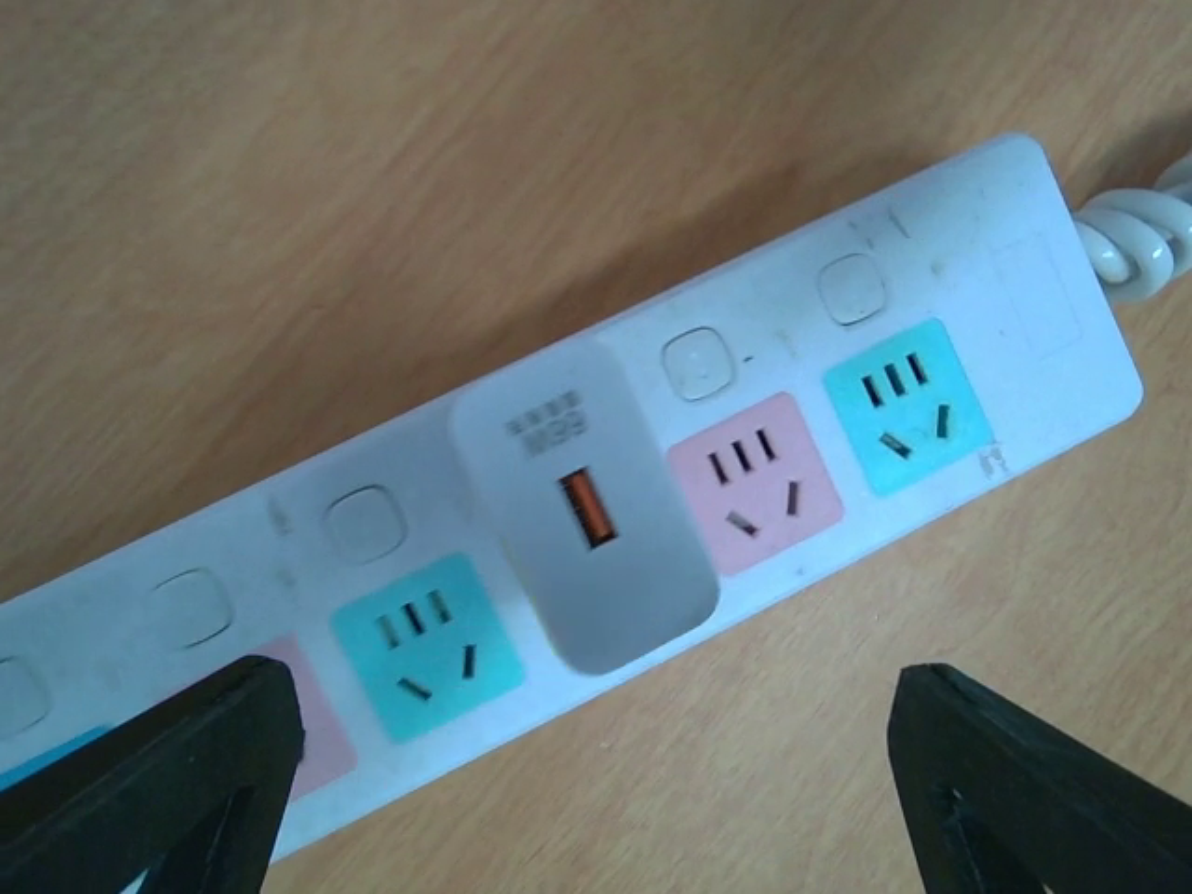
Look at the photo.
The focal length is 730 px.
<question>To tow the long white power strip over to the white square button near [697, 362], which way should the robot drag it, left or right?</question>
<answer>right</answer>
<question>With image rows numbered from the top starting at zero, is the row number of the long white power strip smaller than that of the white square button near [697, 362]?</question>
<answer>no</answer>
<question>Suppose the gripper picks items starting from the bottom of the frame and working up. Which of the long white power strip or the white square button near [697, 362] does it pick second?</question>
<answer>the white square button</answer>
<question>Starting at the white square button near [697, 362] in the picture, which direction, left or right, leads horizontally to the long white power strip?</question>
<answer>left</answer>
